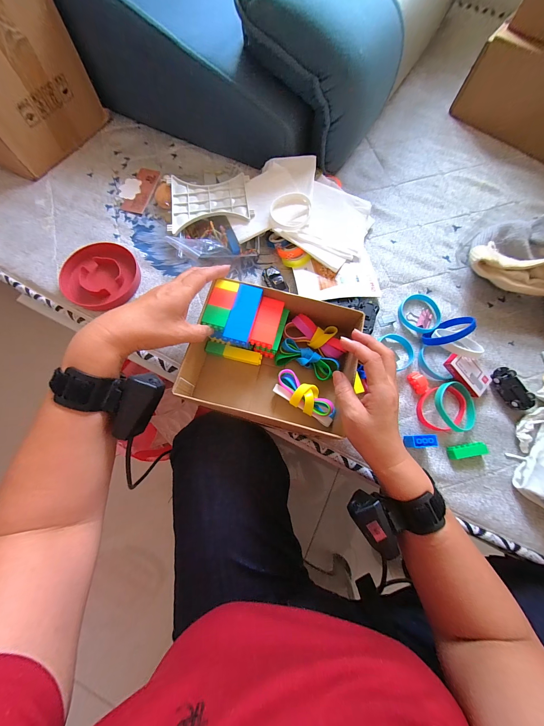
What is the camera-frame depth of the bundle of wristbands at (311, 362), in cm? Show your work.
Edges: (281, 344), (338, 370)
Physical size parallel to the image plane ≈ 9.1 cm
Apparent size = √((338 - 281)² + (370 - 344)²) = 63 px
Focal length ≈ 260 px
Depth = focal length × physical size / apparent size = 260 × 9.1 / 63 = 37.6 cm
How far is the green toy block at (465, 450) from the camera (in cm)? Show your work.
Edges: (446, 454), (487, 447)
Physical size parallel to the image plane ≈ 5.9 cm
Apparent size = √((487 - 446)² + (454 - 447)²) = 42 px
Depth = focal length × physical size / apparent size = 260 × 5.9 / 42 = 36.5 cm
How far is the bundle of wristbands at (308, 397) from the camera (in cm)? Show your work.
Edges: (277, 378), (334, 416)
Physical size parallel to the image plane ≈ 9.4 cm
Apparent size = √((334 - 277)² + (416 - 378)²) = 69 px
Depth = focal length × physical size / apparent size = 260 × 9.4 / 69 = 35.4 cm
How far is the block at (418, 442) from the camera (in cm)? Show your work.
Edges: (403, 442), (438, 440)
Physical size parallel to the image plane ≈ 4.9 cm
Apparent size = √((438 - 403)² + (442 - 440)²) = 35 px
Depth = focal length × physical size / apparent size = 260 × 4.9 / 35 = 36.4 cm
